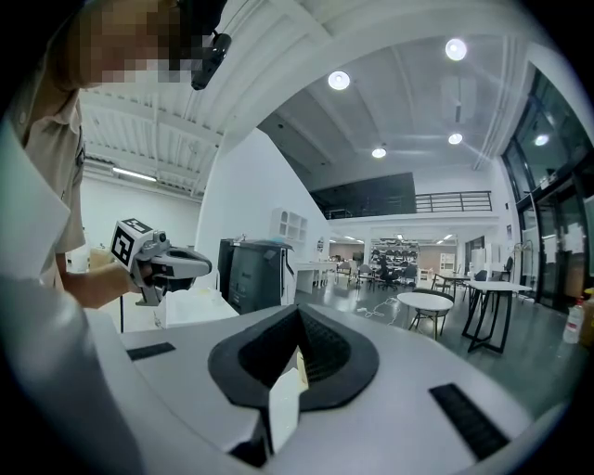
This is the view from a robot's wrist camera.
For the spot at pixel (407, 198) and the spot at pixel (324, 192), whose distance to the camera is larger?
a. the spot at pixel (407, 198) b. the spot at pixel (324, 192)
b. the spot at pixel (324, 192)
For the spot at pixel (414, 245) and the spot at pixel (179, 227), whose distance to the camera is larger?
a. the spot at pixel (179, 227) b. the spot at pixel (414, 245)
b. the spot at pixel (414, 245)
For the spot at pixel (287, 175) and the spot at pixel (360, 307), whose distance to the camera is larger?
a. the spot at pixel (360, 307) b. the spot at pixel (287, 175)
b. the spot at pixel (287, 175)
Let me know the depth of the spot at pixel (400, 206).
a. 5.50 meters b. 2.64 meters
a. 5.50 meters
Distance from the spot at pixel (407, 198) to the spot at pixel (400, 206)?
a. 0.75 meters b. 0.51 meters
b. 0.51 meters
I want to know how far the spot at pixel (324, 192) is from the spot at pixel (179, 227).
a. 7.68 meters b. 57.00 meters c. 29.22 meters d. 14.98 meters
a. 7.68 meters
